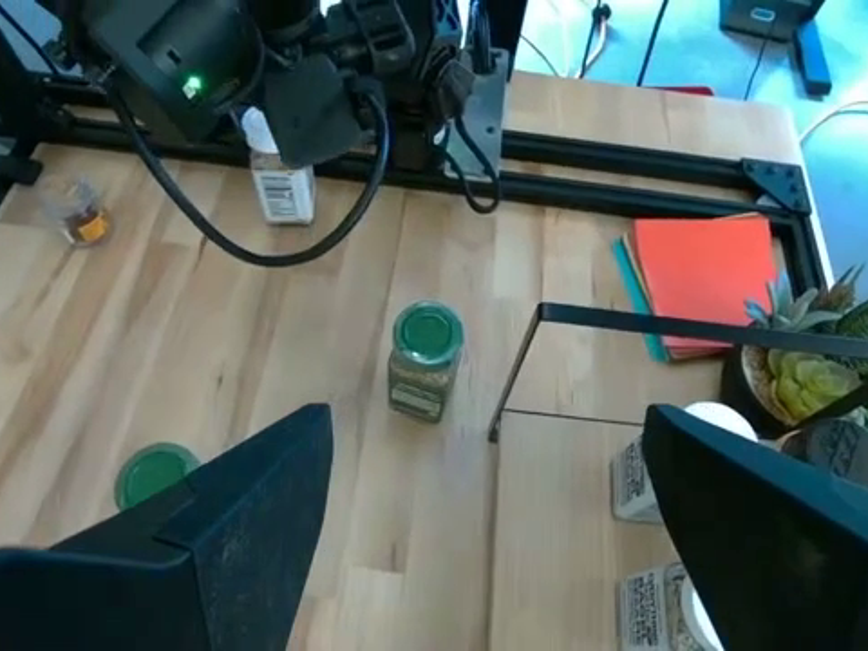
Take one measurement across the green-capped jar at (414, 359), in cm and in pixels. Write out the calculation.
Real size ~ 4.3 cm
Opposite edges: (390, 355), (458, 366)
Apparent size = sqrt((458 - 390)**2 + (366 - 355)**2) = 69 px
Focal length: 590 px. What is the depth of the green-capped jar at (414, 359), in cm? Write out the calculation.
Distance = focal length * real size / apparent size = 590 * 4.3 / 69 = 36.8 cm
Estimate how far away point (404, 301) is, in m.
0.502
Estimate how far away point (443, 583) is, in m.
0.395
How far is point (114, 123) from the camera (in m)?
0.563
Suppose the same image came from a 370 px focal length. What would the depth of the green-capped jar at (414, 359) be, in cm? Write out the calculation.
Distance = focal length * real size / apparent size = 370 * 4.3 / 69 = 23.1 cm
